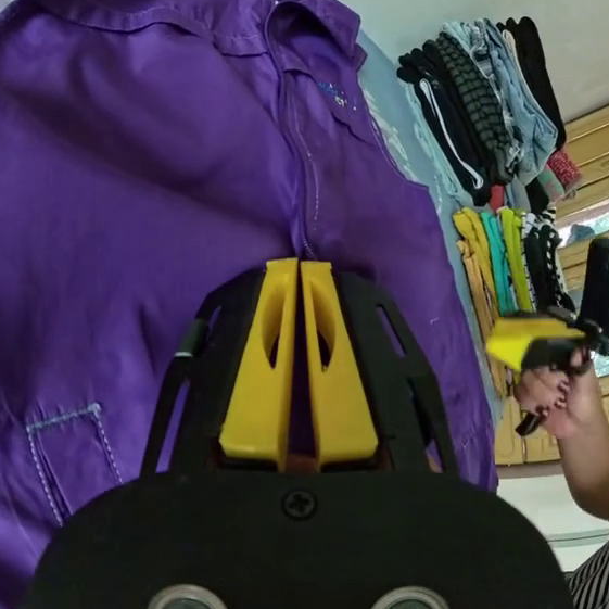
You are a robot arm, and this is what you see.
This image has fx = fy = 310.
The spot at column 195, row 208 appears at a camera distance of 6.2 inches.
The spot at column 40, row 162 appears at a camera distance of 3.9 inches.
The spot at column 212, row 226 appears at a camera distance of 6.4 inches.
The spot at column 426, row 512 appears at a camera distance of 1.9 inches.
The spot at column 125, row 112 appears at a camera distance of 5.4 inches.
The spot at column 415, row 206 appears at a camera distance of 16.9 inches.
